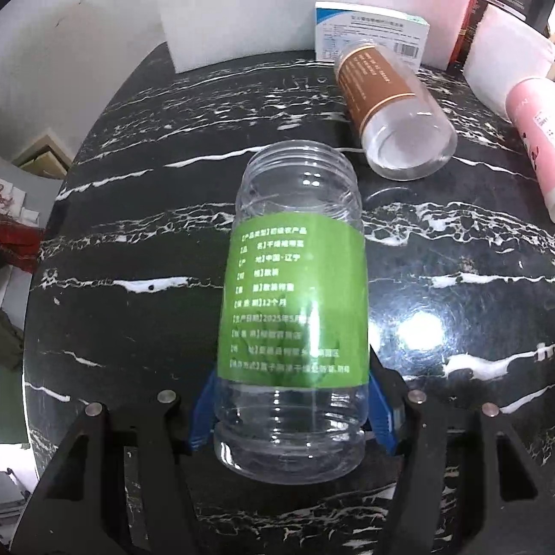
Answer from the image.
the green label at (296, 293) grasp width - 0.05 meters.
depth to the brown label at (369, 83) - 0.13 meters.
